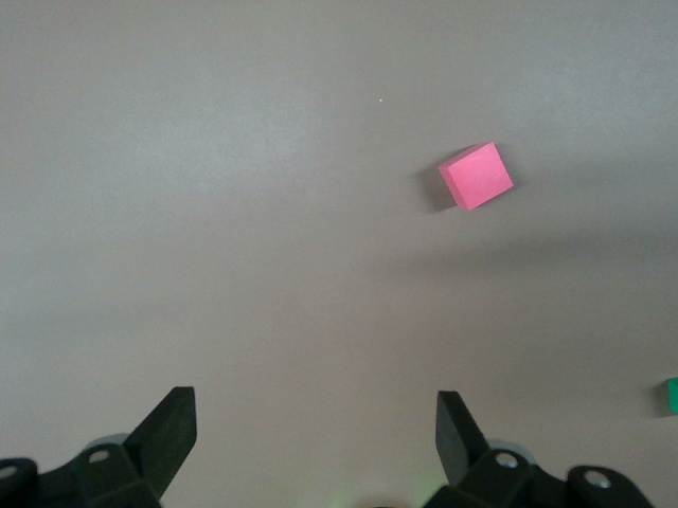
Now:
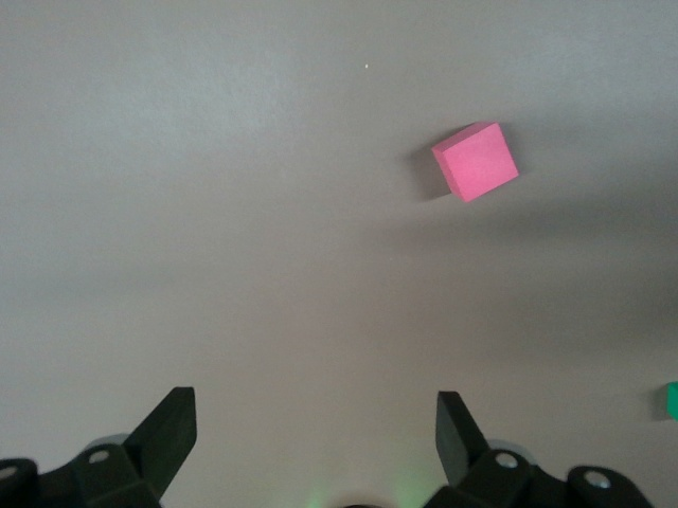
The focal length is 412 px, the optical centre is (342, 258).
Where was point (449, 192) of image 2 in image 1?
[454, 203]
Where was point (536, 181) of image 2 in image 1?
[530, 193]
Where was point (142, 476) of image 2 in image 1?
on the gripper
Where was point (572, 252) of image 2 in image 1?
[567, 256]
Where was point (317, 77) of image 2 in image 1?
[338, 109]
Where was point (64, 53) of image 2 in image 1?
[128, 95]
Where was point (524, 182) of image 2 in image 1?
[519, 192]
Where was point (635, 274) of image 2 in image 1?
[625, 276]
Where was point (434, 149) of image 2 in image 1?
[440, 167]
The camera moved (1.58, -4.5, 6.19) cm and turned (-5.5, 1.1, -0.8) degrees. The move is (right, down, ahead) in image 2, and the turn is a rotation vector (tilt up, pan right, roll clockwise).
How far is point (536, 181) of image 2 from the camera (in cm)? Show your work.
Same point in image 1: (530, 193)
Lens distortion: small
Without the rotation = (530, 193) rotated by (5.5, -1.1, 0.8) degrees = (525, 155)
Disparity in y = 155 - 181 = -26 px
Pixels from centre = 155 - 258 = -103 px
Depth = (focal length * move down - pixels from centre * move ahead) / disparity = (412 * (-4.5) - (-103) * 6.19) / (-26) = (-1854 - (-637.57)) / (-26) = -1216.43 / (-26) = 46.8 cm
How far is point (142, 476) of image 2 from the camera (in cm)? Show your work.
Same point in image 1: it moves with the camera, so can't triangulate
Depth ~ 11.7 cm
